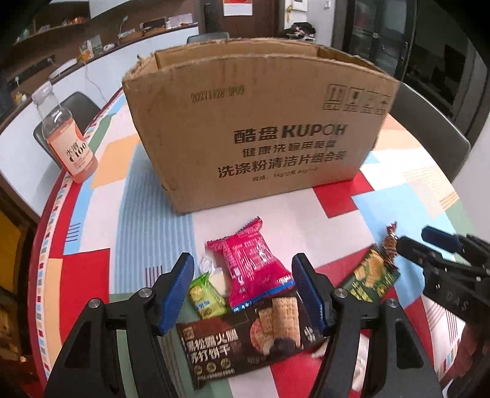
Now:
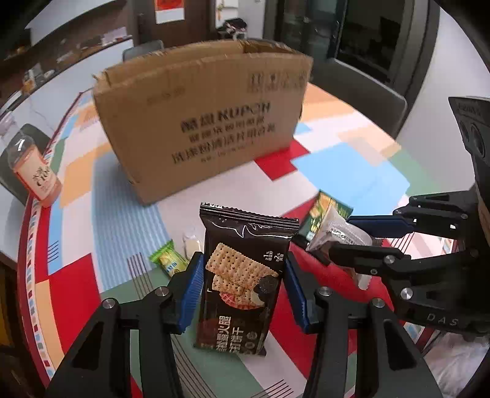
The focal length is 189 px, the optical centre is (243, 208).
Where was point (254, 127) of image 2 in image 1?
[322, 151]
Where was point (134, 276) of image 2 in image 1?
hidden
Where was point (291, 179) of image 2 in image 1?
[348, 218]
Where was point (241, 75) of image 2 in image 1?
[319, 85]
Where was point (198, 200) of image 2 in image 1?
[242, 221]
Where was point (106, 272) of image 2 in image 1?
[121, 273]
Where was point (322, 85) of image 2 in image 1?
[390, 111]
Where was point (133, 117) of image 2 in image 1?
[173, 114]
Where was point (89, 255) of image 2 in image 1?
[108, 250]
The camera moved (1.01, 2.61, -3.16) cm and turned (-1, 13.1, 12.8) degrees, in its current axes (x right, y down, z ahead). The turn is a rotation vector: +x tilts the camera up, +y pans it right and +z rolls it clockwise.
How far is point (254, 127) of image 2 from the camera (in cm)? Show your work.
Match in image 1: (322, 151)
Lens distortion: too large to triangulate
Estimated depth ≈ 20.6 cm
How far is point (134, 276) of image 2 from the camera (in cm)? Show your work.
Match in image 1: hidden, so can't triangulate
Estimated depth ≈ 16.4 cm
